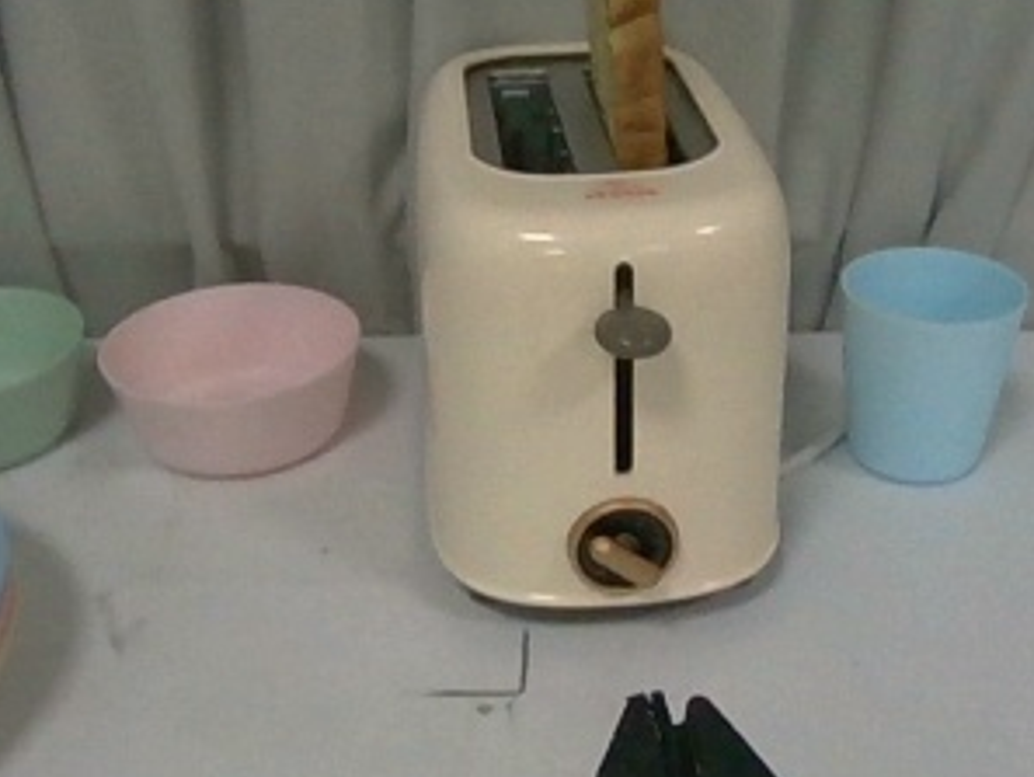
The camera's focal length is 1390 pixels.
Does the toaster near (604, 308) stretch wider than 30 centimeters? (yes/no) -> no
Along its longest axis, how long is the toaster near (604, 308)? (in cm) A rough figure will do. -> 18 centimeters
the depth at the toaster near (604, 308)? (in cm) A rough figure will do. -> 45 centimeters
